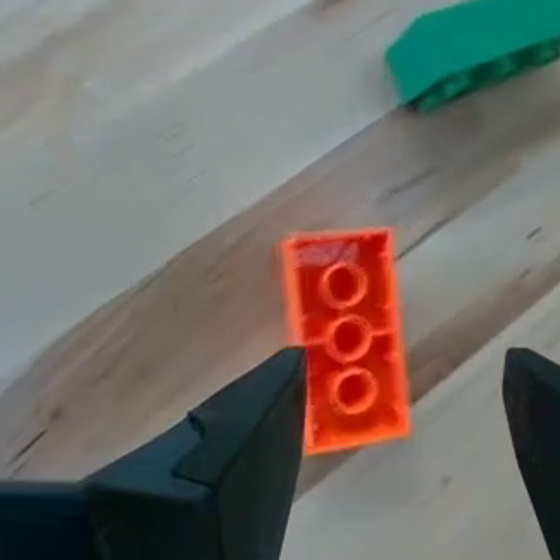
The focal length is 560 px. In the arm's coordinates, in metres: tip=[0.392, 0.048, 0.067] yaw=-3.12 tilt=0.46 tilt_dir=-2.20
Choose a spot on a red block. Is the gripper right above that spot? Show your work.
Red block: at (347, 338)
Where the gripper would land: (340, 346)
Error right in the picture ≈ 0.003 m
Error up in the picture ≈ 0.002 m
Picture right, in the arm's axes = (cos(yaw), sin(yaw)) = (cos(-3.12), sin(-3.12)) = (-1.000, -0.022)
Picture up, in the arm's axes = (-sin(yaw), cos(yaw)) = (0.022, -1.000)
Move = error right × picture right + error up × picture up = 0.003 × (-1.000, -0.022) + 0.002 × (0.022, -1.000) = (-0.003, -0.002) m
Target = tip + move = (0.392, 0.048) + (-0.003, -0.002) = (0.389, 0.046) m
Length of the move = √((-0.003)² + (-0.002)²) = 0.004 m
Lined up (within 0.02 m)? 0.004 < 0.02, so yes
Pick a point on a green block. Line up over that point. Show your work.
Green block: at (495, 37)
Where the gripper would land: (340, 346)
Error right in the picture ≈ 0.047 m
Error up in the picture ≈ 0.094 m
Picture right, in the arm's axes = (cos(yaw), sin(yaw)) = (cos(-3.12), sin(-3.12)) = (-1.000, -0.022)
Picture up, in the arm's axes = (-sin(yaw), cos(yaw)) = (0.022, -1.000)
Move = error right × picture right + error up × picture up = 0.047 × (-1.000, -0.022) + 0.094 × (0.022, -1.000) = (-0.045, -0.095) m
Target = tip + move = (0.392, 0.048) + (-0.045, -0.095) = (0.347, -0.047) m
Length of the move = √((-0.045)² + (-0.095)²) = 0.105 m
Lined up already (within 0.02 m)? 0.105 ≥ 0.02, so no
